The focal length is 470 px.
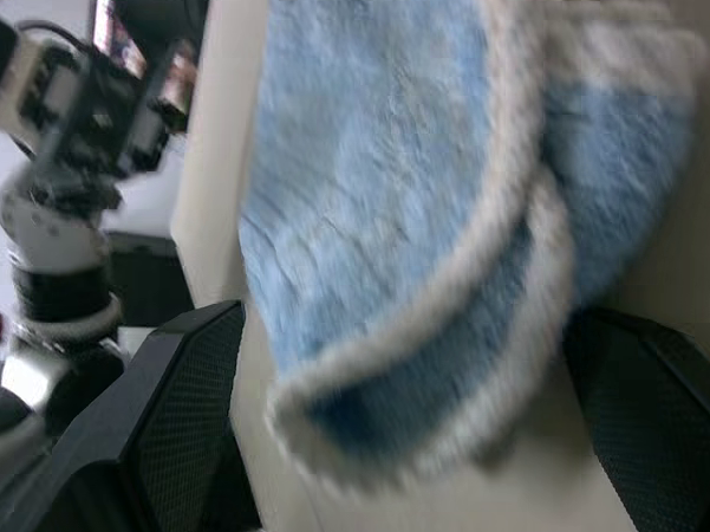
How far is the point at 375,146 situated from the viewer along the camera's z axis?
0.12 meters

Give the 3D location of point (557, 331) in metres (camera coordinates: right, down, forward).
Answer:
(0.033, 0.011, 0.077)

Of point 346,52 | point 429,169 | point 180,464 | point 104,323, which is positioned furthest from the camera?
point 104,323

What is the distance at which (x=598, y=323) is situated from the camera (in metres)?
0.08

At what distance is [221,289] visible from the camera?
36.1cm

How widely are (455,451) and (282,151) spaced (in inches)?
4.99

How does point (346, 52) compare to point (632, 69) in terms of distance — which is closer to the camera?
point (632, 69)

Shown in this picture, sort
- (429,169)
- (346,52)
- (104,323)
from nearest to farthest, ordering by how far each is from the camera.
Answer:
(429,169), (346,52), (104,323)

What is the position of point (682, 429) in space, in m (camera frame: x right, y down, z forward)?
(0.045, 0.023, 0.065)

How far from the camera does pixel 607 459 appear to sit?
7.9 cm

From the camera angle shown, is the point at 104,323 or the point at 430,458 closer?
the point at 430,458

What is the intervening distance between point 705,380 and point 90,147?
231mm

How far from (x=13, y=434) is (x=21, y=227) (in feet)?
0.45

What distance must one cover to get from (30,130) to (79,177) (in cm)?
3.0

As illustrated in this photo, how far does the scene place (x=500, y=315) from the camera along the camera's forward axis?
78mm

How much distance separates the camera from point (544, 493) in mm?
93

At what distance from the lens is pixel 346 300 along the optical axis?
0.11m

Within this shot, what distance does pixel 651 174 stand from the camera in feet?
0.23

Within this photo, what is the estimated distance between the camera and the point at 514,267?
7.6cm

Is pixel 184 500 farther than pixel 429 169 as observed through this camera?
No

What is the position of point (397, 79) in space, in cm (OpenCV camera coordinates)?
(1.0, -4.4, 11.1)

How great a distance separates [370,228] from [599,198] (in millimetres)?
52

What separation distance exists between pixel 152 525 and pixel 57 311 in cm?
29.8
